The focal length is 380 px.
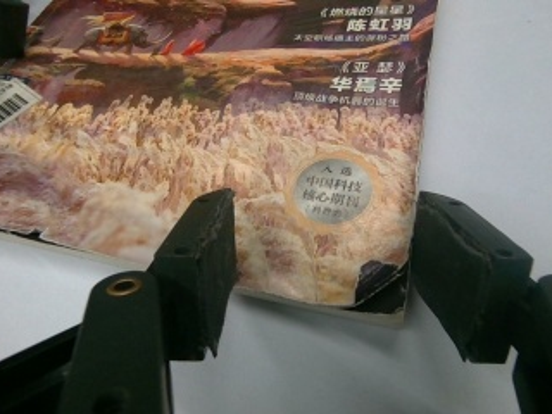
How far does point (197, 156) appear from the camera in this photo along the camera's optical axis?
121 mm

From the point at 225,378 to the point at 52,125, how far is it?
11.6 centimetres

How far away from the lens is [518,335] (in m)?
0.066

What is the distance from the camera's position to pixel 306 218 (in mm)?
101

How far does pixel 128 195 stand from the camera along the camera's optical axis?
11.7 centimetres

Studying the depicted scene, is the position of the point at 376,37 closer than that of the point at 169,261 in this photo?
No

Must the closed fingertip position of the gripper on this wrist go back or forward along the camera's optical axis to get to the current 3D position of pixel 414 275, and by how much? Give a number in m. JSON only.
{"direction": "back", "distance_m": 0.021}

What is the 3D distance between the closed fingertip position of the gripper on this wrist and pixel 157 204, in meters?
0.049

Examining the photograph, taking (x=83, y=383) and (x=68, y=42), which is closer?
(x=83, y=383)

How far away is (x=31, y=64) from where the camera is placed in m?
0.170

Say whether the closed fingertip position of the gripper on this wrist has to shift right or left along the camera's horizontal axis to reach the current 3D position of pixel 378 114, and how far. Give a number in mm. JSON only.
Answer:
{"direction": "right", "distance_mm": 19}

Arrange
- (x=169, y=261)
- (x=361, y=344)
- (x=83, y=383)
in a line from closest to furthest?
1. (x=83, y=383)
2. (x=169, y=261)
3. (x=361, y=344)

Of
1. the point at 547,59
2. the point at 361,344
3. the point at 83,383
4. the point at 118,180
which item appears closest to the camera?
the point at 83,383

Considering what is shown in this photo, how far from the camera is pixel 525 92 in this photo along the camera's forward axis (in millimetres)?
135

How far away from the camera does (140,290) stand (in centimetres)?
6.5

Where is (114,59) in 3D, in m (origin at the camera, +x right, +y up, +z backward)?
(-0.069, 0.064, -0.164)

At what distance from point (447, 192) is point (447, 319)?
54 mm

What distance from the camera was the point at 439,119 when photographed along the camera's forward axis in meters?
0.134

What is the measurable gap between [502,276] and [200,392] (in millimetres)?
78

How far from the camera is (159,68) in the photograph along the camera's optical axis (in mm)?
154

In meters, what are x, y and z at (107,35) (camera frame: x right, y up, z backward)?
(-0.076, 0.078, -0.172)

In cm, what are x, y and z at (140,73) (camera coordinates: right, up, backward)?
(-5.5, 5.4, -15.5)

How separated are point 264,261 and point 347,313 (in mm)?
28

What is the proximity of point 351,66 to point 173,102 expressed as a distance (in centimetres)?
6.8

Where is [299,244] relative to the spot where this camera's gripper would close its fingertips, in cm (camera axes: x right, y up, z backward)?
(-0.8, -0.3, 1.4)

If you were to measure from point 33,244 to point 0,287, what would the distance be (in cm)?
1.6
